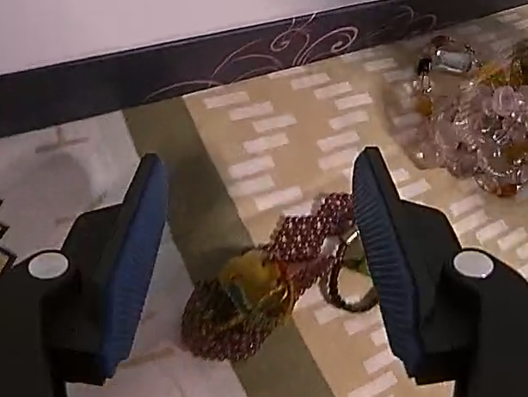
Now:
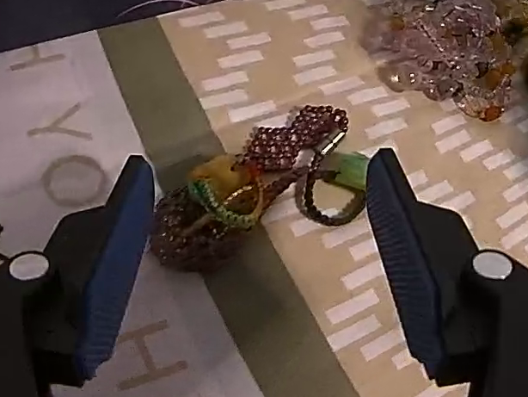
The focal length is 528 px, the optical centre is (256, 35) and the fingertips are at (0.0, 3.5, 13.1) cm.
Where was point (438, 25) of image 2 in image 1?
[460, 101]
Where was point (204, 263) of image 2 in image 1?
[235, 354]
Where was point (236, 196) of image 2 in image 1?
[267, 298]
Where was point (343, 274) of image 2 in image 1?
[364, 358]
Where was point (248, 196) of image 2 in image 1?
[279, 297]
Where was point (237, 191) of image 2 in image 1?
[269, 292]
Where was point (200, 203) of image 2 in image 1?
[232, 301]
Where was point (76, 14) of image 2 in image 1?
[102, 98]
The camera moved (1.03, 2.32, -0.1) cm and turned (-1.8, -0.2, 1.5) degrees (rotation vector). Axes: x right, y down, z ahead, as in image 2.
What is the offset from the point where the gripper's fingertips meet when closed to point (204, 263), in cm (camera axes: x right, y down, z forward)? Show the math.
Match in image 1: (235, 354)
Lens distortion: too large to triangulate
Estimated depth: about 12.8 cm
Right of the camera: about -1.4 cm
Down from the camera: about 5.9 cm
Offset = (right, down, depth) - fingertips = (-1.4, 5.9, 12.8) - (0.0, 3.5, 13.1) = (-1.4, 2.4, -0.3) cm
Between the fingers? no
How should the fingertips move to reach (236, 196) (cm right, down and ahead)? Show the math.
Match in image 1: (267, 298)
Lens distortion: too large to triangulate
Estimated depth: about 12.9 cm
Right of the camera = (x - centre x) * depth / focal length = (236 - 256) * 12.9 / 528 = -0.5 cm
Down from the camera = (y - centre y) * depth / focal length = (196 - 35) * 12.9 / 528 = 3.9 cm
Offset = (right, down, depth) - fingertips = (-0.5, 3.9, 12.9) - (0.0, 3.5, 13.1) = (-0.5, 0.4, -0.2) cm
Between the fingers? yes
